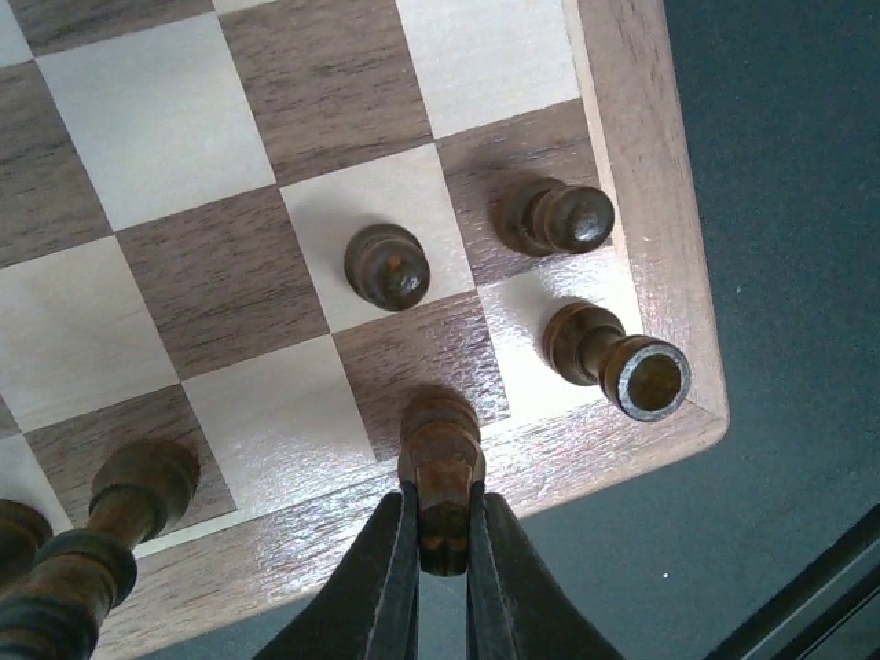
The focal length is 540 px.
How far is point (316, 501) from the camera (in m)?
0.115
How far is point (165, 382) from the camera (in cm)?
10.4
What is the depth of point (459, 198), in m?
0.106
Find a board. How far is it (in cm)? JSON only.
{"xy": [200, 150], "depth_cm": 9.6}
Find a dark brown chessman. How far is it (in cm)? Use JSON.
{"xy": [84, 574], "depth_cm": 7.1}
